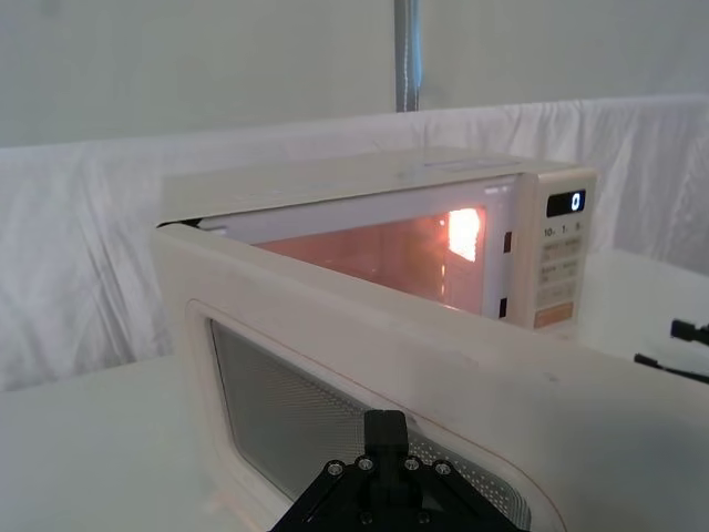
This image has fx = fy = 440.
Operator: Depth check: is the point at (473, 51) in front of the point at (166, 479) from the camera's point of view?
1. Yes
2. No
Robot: 2. No
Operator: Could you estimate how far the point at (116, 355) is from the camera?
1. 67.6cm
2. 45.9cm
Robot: 1. 67.6cm
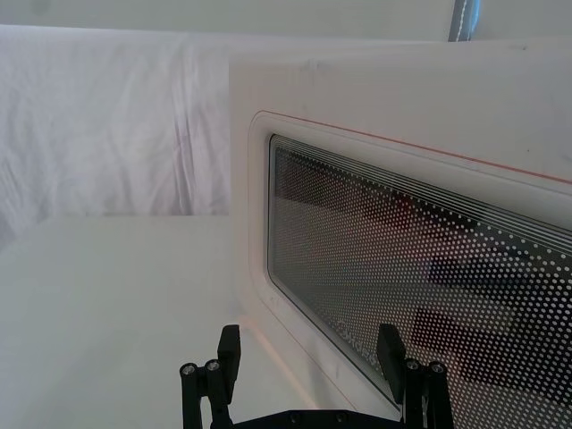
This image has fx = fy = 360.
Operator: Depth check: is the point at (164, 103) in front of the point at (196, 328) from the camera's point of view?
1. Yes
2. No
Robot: 2. No
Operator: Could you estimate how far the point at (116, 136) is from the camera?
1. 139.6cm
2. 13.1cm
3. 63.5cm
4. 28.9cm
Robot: 3. 63.5cm
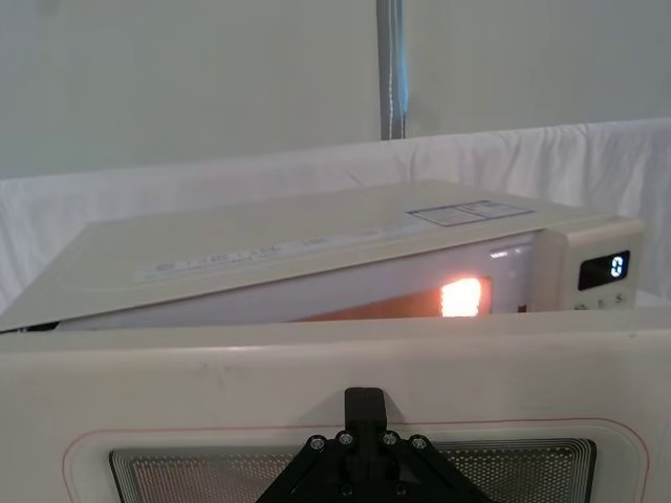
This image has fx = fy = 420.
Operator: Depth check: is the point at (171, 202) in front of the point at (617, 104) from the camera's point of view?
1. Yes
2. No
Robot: 1. Yes
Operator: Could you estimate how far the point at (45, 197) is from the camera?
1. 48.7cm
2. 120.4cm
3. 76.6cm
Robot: 1. 48.7cm
